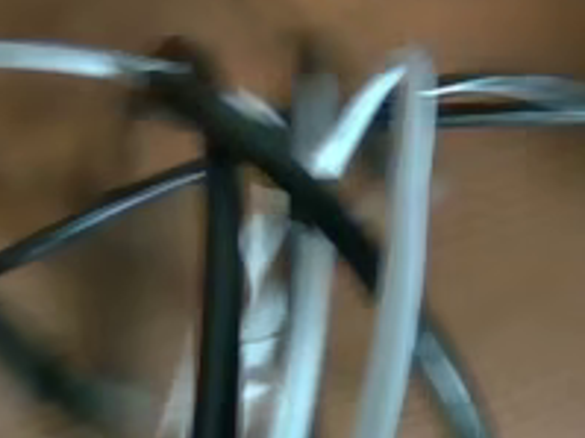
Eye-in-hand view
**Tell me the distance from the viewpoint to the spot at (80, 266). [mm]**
approximately 217 mm

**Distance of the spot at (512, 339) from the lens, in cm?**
approximately 30.8 cm

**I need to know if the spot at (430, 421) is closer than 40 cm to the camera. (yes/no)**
yes

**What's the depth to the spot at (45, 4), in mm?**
approximately 211 mm

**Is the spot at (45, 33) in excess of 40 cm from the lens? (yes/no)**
no

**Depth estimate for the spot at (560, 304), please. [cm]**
approximately 32.1 cm

